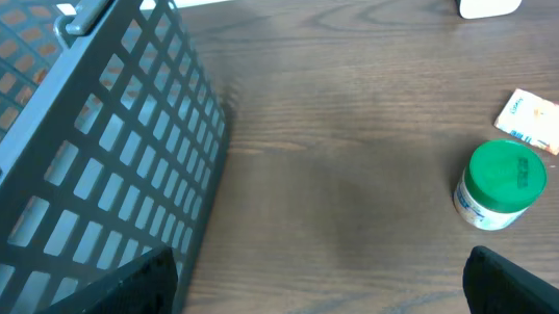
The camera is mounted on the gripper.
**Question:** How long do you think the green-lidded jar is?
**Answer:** 9.5 cm.

